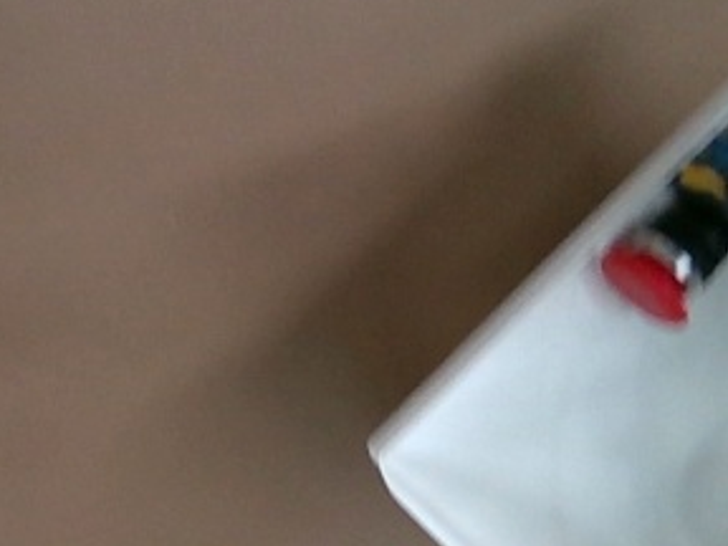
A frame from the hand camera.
<question>depth of the spot at pixel x=107, y=451</question>
<answer>Roughly 502 mm</answer>
<question>Give me the depth of the spot at pixel x=29, y=274.</question>
<answer>Roughly 451 mm</answer>
<question>What's the distance from my viewpoint to the spot at pixel x=423, y=542?</question>
<answer>Roughly 610 mm</answer>
